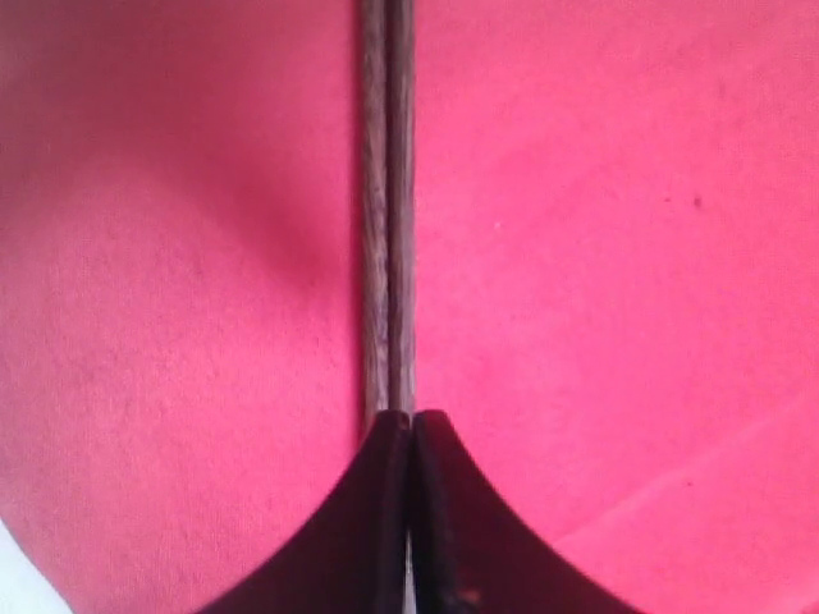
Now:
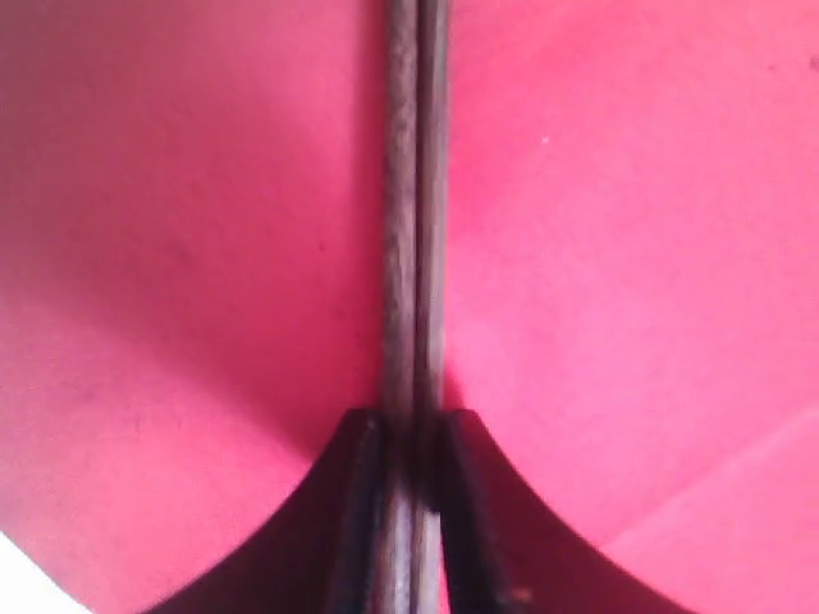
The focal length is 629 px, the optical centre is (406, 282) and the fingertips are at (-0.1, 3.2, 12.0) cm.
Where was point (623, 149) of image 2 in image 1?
[551, 242]
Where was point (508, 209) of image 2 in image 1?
[458, 273]
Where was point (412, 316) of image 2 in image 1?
[386, 344]
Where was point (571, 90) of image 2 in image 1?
[518, 192]
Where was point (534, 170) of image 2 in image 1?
[485, 247]
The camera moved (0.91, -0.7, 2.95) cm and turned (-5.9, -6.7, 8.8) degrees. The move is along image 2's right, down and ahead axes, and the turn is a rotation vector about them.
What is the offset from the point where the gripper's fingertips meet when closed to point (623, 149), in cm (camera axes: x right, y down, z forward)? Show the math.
Match in image 1: (551, 242)
Lens distortion: small
Without the rotation = (551, 242) rotated by (5.9, 6.7, -8.8) degrees = (620, 145)
Parallax in y = 145 - 149 = -4 px, too small to triangulate
Estimated depth ≈ 12.1 cm
Right of the camera = (x - centre x) × depth / focal length = (623 - 406) × 12.1 / 629 = 4.2 cm
Down from the camera = (y - centre y) × depth / focal length = (149 - 282) × 12.1 / 629 = -2.6 cm
Offset = (right, down, depth) - fingertips = (4.2, -2.6, 12.1) - (-0.1, 3.2, 12.0) = (4.3, -5.8, 0.1) cm
Is that point where the fingertips would close? no
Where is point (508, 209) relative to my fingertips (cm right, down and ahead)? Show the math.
Match in image 1: (458, 273)
Lens distortion: small
Without the rotation = (458, 273) rotated by (5.9, 6.7, -8.8) degrees = (526, 194)
Parallax in x = 526 - 508 = 18 px
Pixels from centre = 526 - 406 = 120 px
Depth = (focal length × move right - pixels from centre × move ahead) / parallax = (629 × 0.91 - 120 × 2.95) / 18 = (572.39 - 354) / 18 = 218.39 / 18 = 12.1 cm
Right of the camera = (x - centre x) × depth / focal length = (508 - 406) × 12.1 / 629 = 2.0 cm
Down from the camera = (y - centre y) × depth / focal length = (209 - 282) × 12.1 / 629 = -1.4 cm
Offset = (right, down, depth) - fingertips = (2.0, -1.4, 12.1) - (-0.1, 3.2, 12.0) = (2.1, -4.6, 0.1) cm
Is that point where the fingertips would close? no
